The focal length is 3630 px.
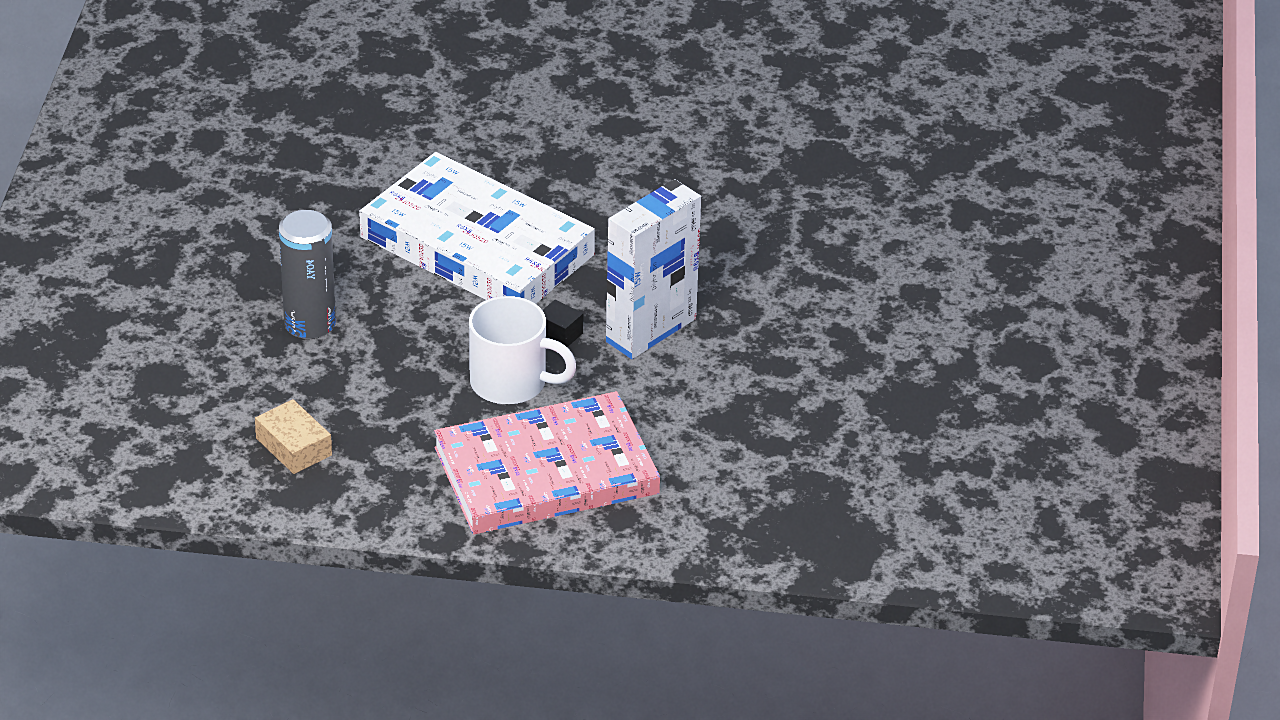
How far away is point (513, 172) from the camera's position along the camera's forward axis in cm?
393.4

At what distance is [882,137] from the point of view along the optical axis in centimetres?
399.5

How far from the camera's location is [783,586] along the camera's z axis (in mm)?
3461

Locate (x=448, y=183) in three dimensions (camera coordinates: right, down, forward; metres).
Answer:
(-0.204, -0.188, 3.857)

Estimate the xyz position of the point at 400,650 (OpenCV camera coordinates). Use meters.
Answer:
(-0.292, 0.355, 4.426)

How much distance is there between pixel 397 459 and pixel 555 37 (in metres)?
0.73

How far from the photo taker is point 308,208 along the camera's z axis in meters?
3.88

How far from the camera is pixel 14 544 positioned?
455.1cm

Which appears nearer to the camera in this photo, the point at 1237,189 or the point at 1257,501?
the point at 1257,501

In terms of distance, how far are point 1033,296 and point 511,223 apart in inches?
21.75

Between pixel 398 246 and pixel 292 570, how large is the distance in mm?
830

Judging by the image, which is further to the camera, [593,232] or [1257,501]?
[593,232]

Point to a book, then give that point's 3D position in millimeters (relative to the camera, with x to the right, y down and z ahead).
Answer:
(546, 462), at (-92, 100, 3551)

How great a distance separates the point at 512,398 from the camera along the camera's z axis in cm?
364.5

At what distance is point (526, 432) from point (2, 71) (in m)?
1.96

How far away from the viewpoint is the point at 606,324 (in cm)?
370.8

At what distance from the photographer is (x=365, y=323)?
3.74 meters

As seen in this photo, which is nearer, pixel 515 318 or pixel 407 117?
pixel 515 318
